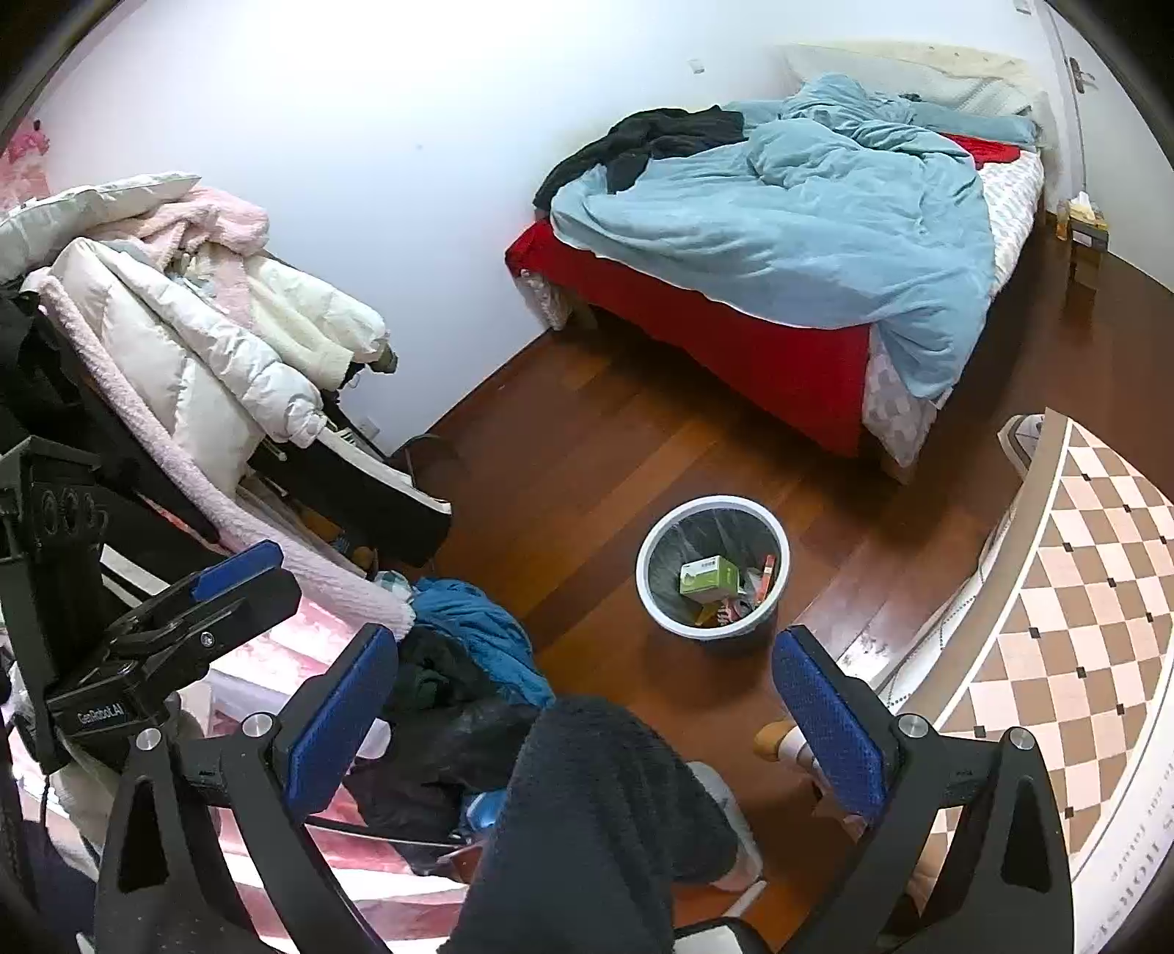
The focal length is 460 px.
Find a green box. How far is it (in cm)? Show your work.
Position in the image: (706, 581)
Opposite edges: (679, 587), (739, 572)
Size in the image = √((739 − 679)² + (587 − 572)²) = 62 px
Actual size ≈ 11.3 cm
Distance from the camera = focal length × actual size ÷ size in the image = 460 × 11.3 ÷ 62 = 83.8 cm
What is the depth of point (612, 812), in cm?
35.0
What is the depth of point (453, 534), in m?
1.418
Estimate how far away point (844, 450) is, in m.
0.850
